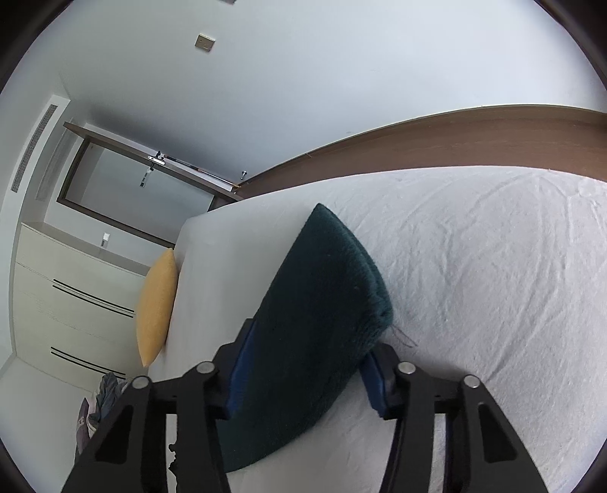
**Question:** From this vantage point, how far off is the spot at (x=118, y=322)?
**Answer:** 207.9 centimetres.

**Question:** Depth of the spot at (x=340, y=65) from the viewer?
**Answer:** 85.2 centimetres.

**Question:** At what distance from the camera does the spot at (x=308, y=94) appear?
**Answer:** 113.1 centimetres.

**Question:** How far from the spot at (x=109, y=197) is the spot at (x=340, y=65)?
**Answer:** 327.6 centimetres.

**Question:** Determine whether the spot at (x=169, y=123) is positioned at a distance of less than 88 centimetres from the camera.
**Answer:** No.

**Question:** Tell me the distance from the camera to the spot at (x=385, y=383).
**Answer:** 7.3 centimetres.

